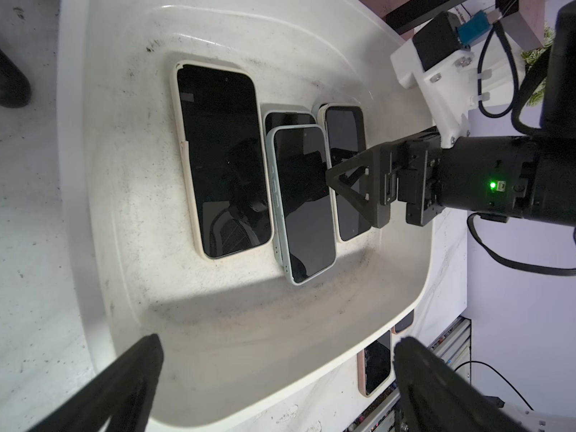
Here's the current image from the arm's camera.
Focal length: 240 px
In the actual world, the larger cream-cased phone @ <221, 160> is how far from the point at <273, 295>? 5.5 inches.
Camera-to-larger cream-cased phone @ <221, 160> range? 8.2 inches.
what is distance between the point at <360, 168> and the point at <567, 378> 29.6 inches.
Give me the range from the camera to the point at <125, 173>. 6.8 inches.
Camera distance of the point at <68, 165>? 3.7 inches.
As seen in the photo, which lies farther from the camera: the point at <273, 295> or the point at <210, 411>? The point at <273, 295>.
Based on this photo, what's the distance between the point at <125, 173> and the point at <304, 234>? 6.7 inches.
closest to cam between the point at <304, 234> and the point at <567, 378>? The point at <304, 234>.
